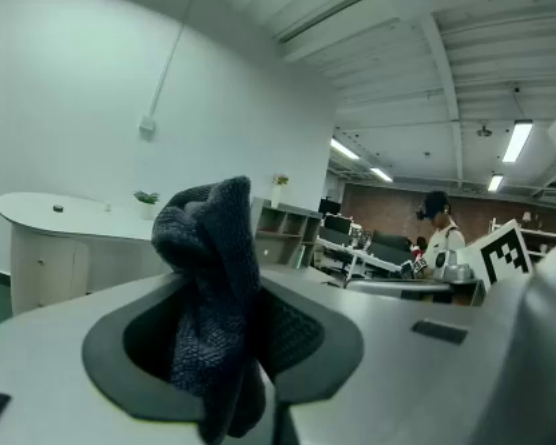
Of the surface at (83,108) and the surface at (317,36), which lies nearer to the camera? The surface at (83,108).
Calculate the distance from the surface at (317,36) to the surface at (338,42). 29.4 centimeters.
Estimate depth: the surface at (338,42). 139.3 centimeters.
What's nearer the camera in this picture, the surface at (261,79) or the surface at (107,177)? The surface at (107,177).
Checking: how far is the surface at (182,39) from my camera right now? 88.8 centimeters.
